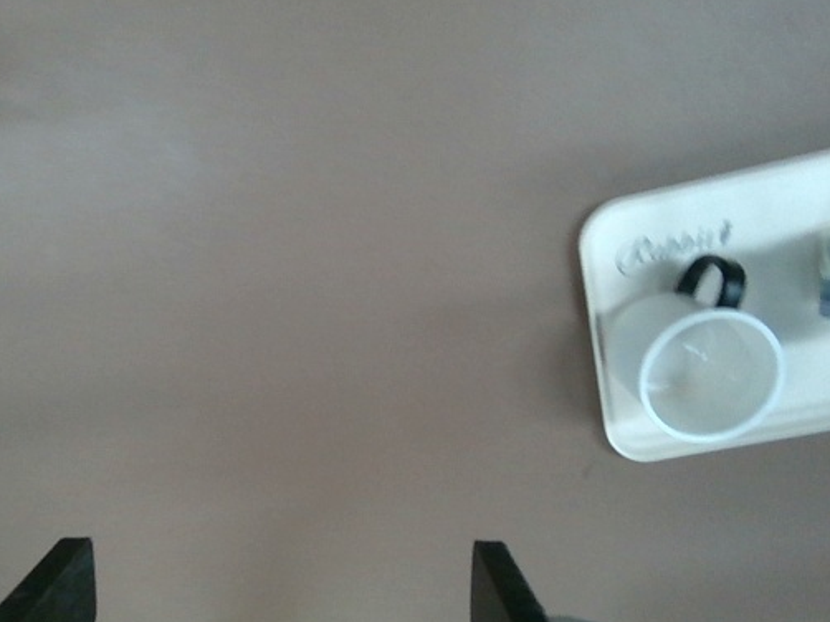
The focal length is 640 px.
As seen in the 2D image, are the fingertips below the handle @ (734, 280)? yes
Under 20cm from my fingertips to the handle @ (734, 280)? no
